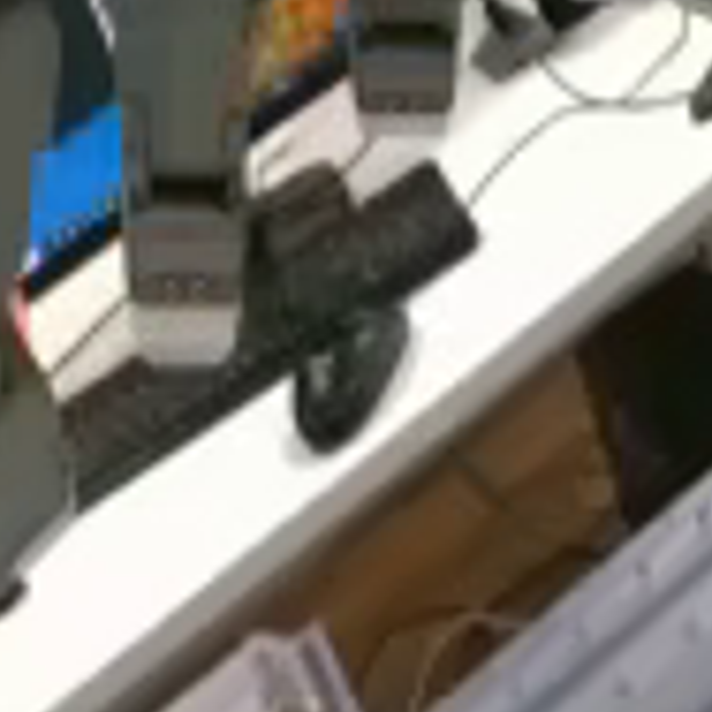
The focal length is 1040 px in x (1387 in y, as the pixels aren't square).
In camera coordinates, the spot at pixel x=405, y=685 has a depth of 1.684 meters.
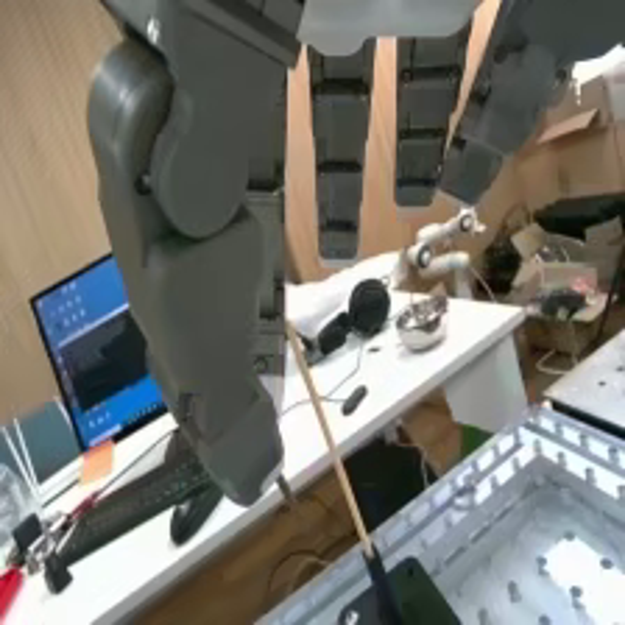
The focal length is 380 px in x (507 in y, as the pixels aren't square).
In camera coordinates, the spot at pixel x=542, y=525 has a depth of 0.279 meters.
